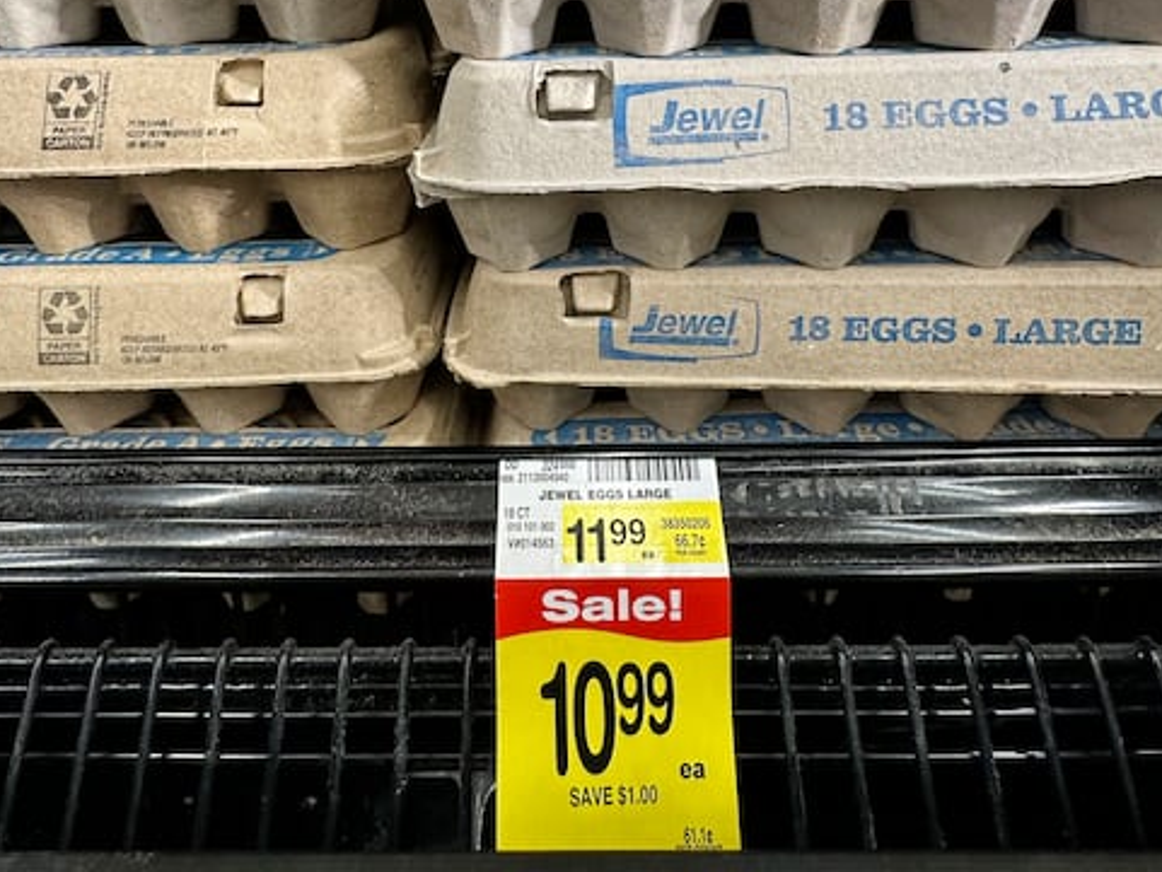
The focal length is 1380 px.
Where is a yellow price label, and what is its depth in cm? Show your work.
Pixel: (614, 742)
Endpoints: (498, 716), (733, 771)
Size in pixels = sqrt((733 - 498)^2 + (771 - 716)^2) = 241 px
Actual size ≈ 7.1 cm
Depth = focal length * actual size / size in pixels = 1380 * 7.1 / 241 = 40.7 cm
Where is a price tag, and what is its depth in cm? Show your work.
Pixel: (614, 660)
Endpoints: (605, 462), (619, 849)
Size in pixels = sqrt((619 - 605)^2 + (849 - 462)^2) = 387 px
Actual size ≈ 11.4 cm
Depth = focal length * actual size / size in pixels = 1380 * 11.4 / 387 = 40.7 cm
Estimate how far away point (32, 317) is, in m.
0.562
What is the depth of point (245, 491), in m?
0.461
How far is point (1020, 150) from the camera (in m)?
0.495
